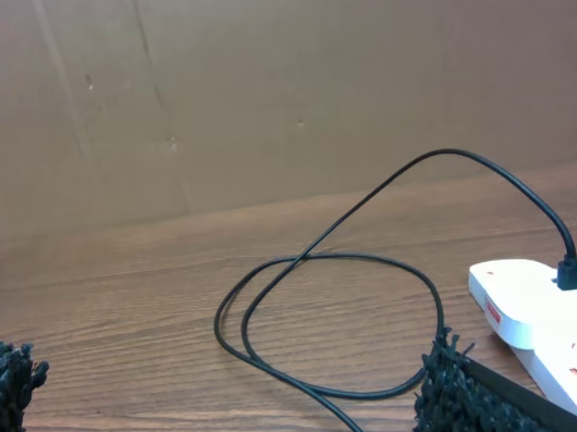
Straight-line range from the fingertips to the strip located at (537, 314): 11 inches.
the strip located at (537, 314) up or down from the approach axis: Down.
